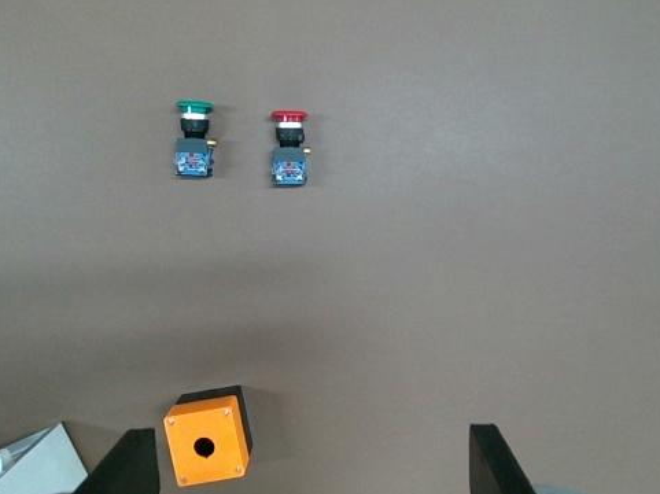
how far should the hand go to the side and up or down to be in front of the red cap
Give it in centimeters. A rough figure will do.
5 cm left, 15 cm up
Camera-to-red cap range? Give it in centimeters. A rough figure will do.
55 cm
